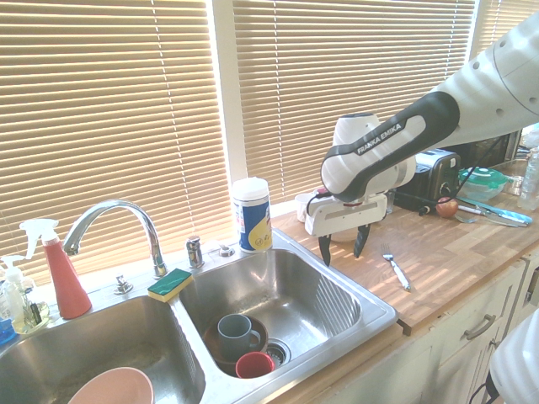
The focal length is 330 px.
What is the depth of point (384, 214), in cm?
78.6
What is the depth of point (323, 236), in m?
0.754
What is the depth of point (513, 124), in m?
0.403
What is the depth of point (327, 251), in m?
0.774
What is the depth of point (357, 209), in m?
0.752
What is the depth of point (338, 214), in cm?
73.6
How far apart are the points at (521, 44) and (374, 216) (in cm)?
46.5
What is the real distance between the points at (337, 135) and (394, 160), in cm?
20.8
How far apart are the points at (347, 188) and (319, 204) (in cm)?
15.4
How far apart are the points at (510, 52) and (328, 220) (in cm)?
43.5
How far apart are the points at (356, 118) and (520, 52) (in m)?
0.297
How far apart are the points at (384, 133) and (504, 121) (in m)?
0.141
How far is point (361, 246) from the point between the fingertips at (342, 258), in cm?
5.6
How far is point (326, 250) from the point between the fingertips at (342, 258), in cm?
7.3
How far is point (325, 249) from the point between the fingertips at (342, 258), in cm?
7.3
